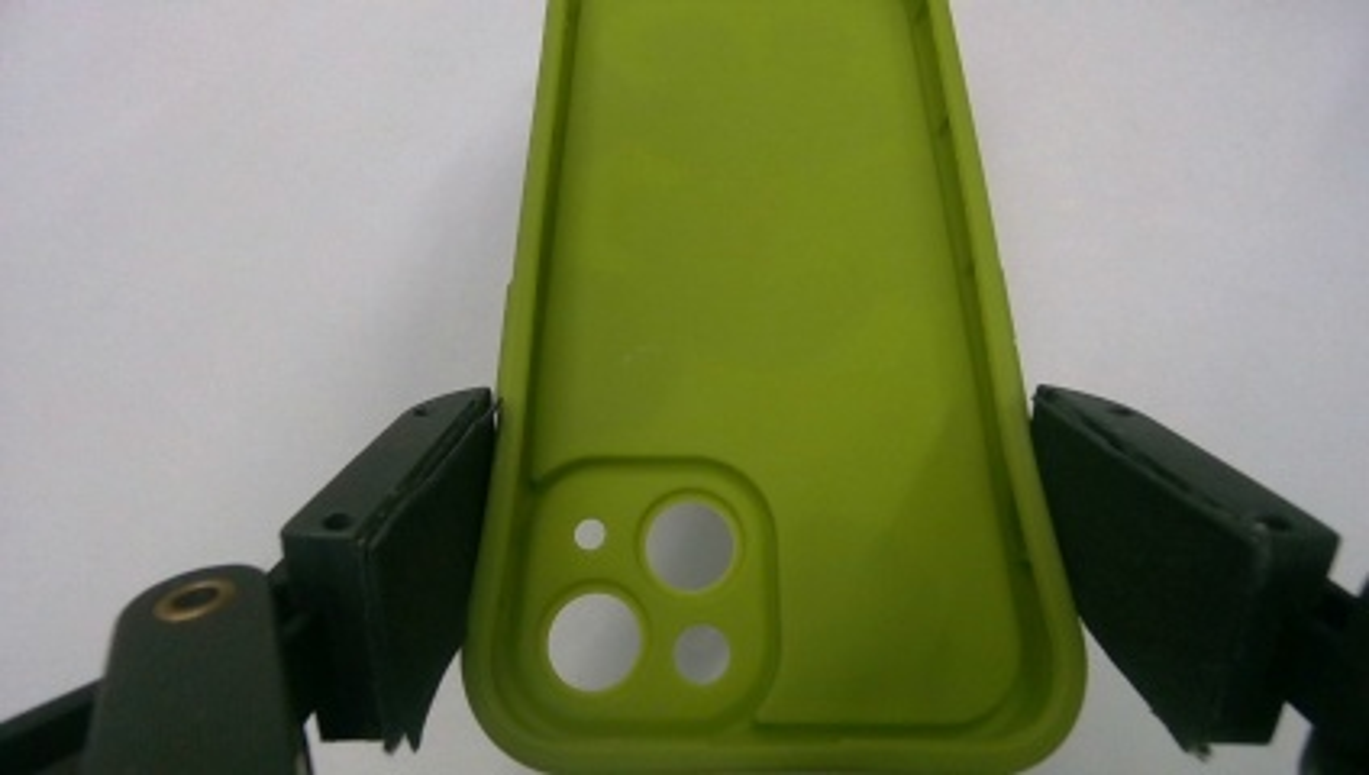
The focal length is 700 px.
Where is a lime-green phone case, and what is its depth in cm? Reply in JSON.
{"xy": [757, 369], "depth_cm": 9.7}
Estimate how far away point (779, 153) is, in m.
0.12
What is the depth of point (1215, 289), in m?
0.18
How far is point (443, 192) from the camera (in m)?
0.22
